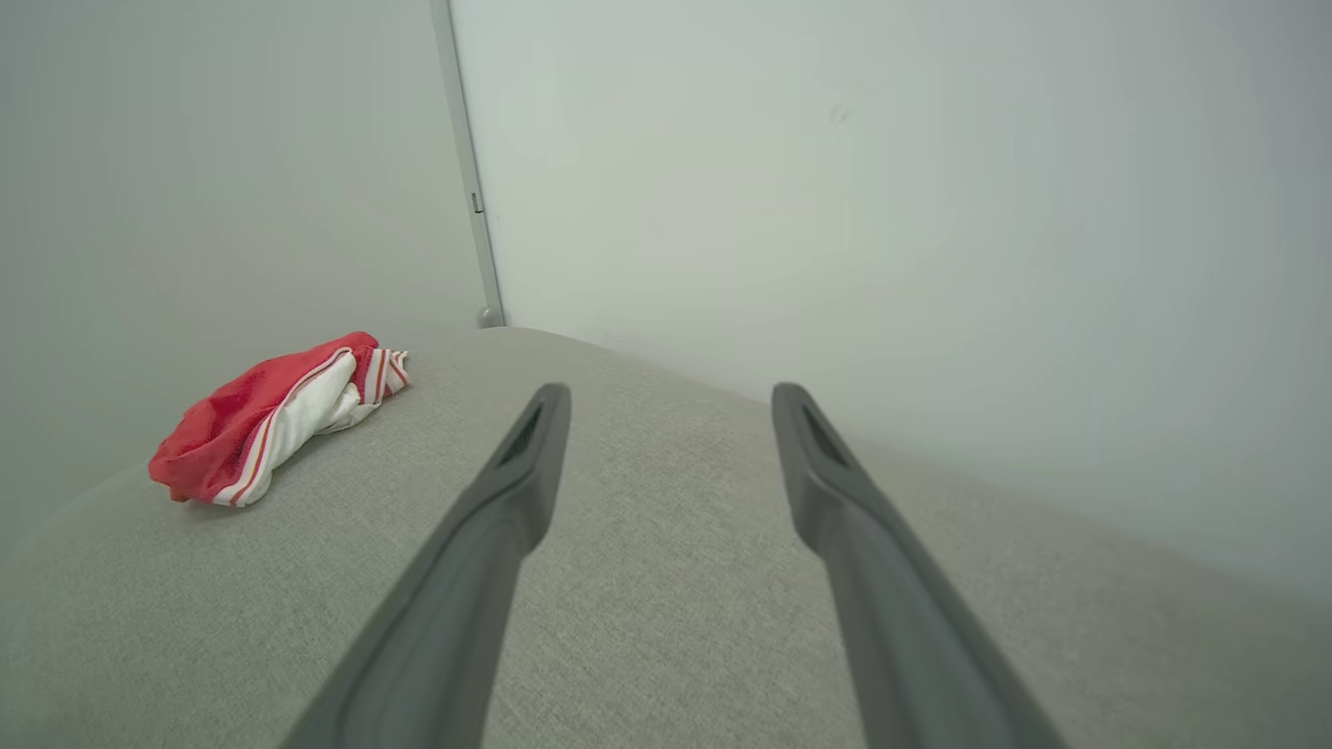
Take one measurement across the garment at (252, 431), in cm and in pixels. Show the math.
True size ≈ 21.2 cm
Edges: (170, 494), (375, 338)
Size in the image = √((375 - 170)² + (494 - 338)²) = 258 px
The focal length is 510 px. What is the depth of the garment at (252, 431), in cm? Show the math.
Distance from the camera = focal length · true size / size in the image = 510 · 21.2 / 258 = 41.9 cm
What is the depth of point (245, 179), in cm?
65.2
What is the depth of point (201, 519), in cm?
35.1
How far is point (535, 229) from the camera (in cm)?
89.5
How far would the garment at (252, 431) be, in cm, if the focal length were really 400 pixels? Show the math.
Distance from the camera = focal length · true size / size in the image = 400 · 21.2 / 258 = 32.9 cm
